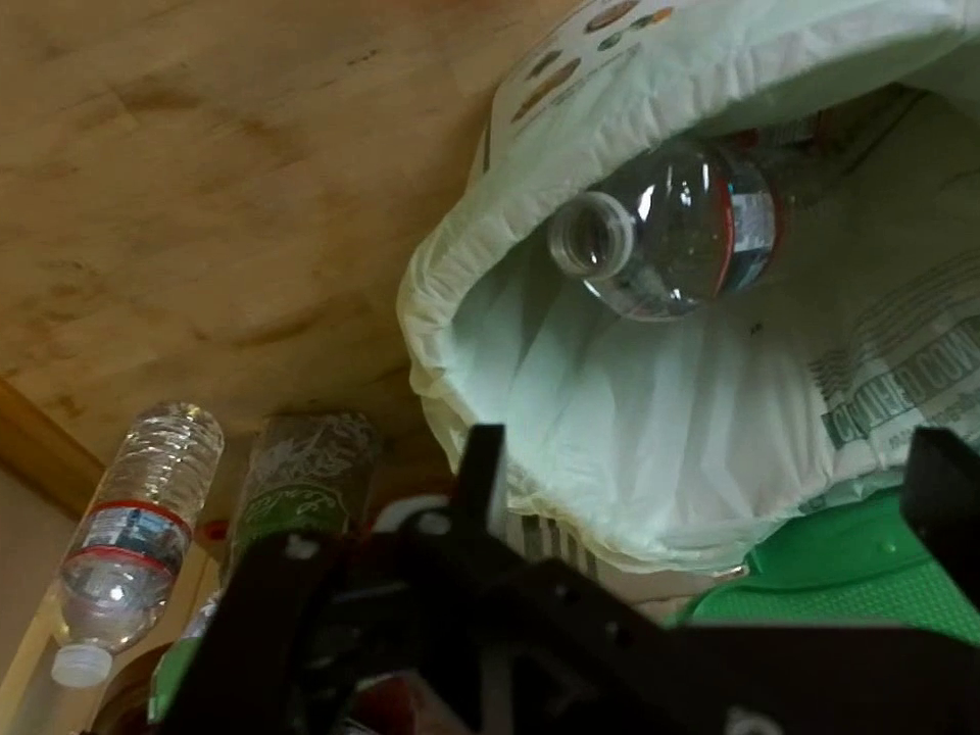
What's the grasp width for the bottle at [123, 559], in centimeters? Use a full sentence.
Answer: In reality, the bottle at [123, 559] is 6.3 centimetres wide.
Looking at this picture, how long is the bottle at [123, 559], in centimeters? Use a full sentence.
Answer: In the real world, the longest dimension of the bottle at [123, 559] is about 19.8 centimetres.
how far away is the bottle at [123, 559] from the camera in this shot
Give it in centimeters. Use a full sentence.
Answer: The bottle at [123, 559] lies at roughly 44.5 centimetres from the camera.
